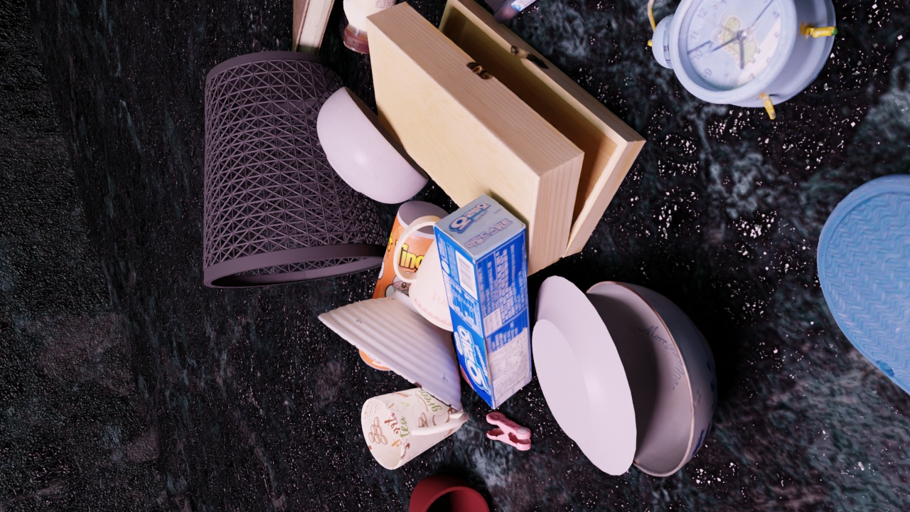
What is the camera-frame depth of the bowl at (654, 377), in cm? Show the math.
Opposite edges: (621, 281), (674, 473)
Physical size across the view ≈ 15.0 cm
Apparent size = √((674 − 621)² + (473 − 281)²) = 199 px
Focal length ≈ 650 px
Depth = focal length × physical size / apparent size = 650 × 15.0 / 199 = 49.0 cm
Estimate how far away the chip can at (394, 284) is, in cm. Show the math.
Opposite edges: (425, 201), (364, 362)
Physical size across the view ≈ 20.0 cm
Apparent size = √((425 − 364)² + (362 − 201)²) = 172 px
Depth = focal length × physical size / apparent size = 650 × 20.0 / 172 = 75.6 cm
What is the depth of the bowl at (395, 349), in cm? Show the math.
Opposite edges: (320, 314), (462, 407)
Physical size across the view ≈ 17.8 cm
Apparent size = √((462 − 320)² + (407 − 314)²) = 170 px
Depth = focal length × physical size / apparent size = 650 × 17.8 / 170 = 68.1 cm
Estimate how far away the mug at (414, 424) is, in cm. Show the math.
Opposite edges: (378, 463), (463, 410)
Physical size across the view ≈ 11.3 cm
Apparent size = √((463 − 378)² + (463 − 410)²) = 100 px
Depth = focal length × physical size / apparent size = 650 × 11.3 / 100 = 73.5 cm
